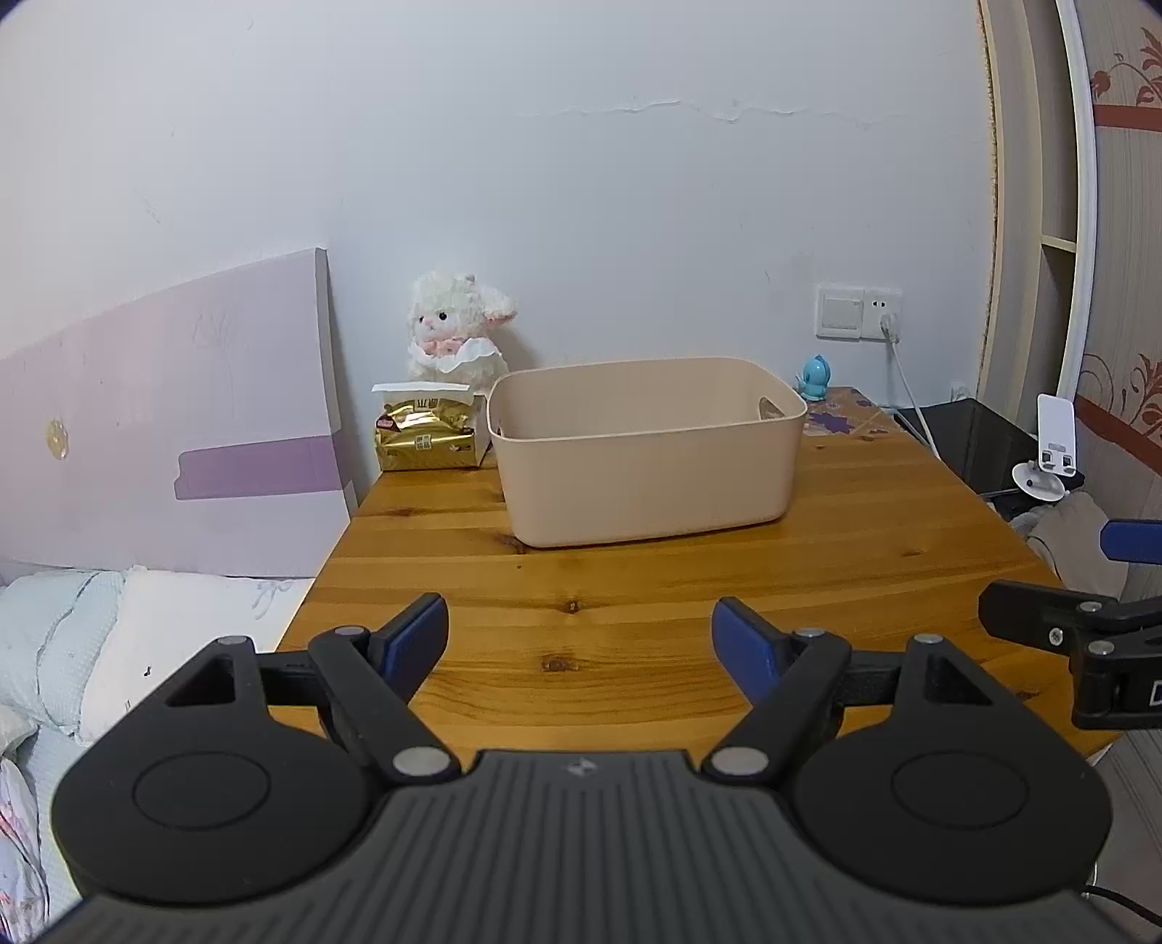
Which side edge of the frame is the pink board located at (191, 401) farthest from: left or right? right
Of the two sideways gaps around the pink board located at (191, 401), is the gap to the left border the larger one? no
